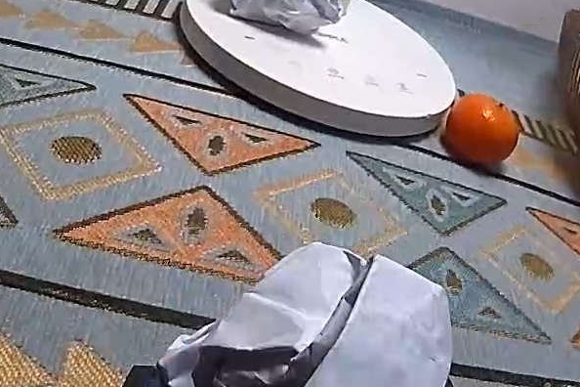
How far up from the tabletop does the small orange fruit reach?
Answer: It's 0.030 metres tall.
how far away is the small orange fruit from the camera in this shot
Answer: The depth is 0.283 metres.
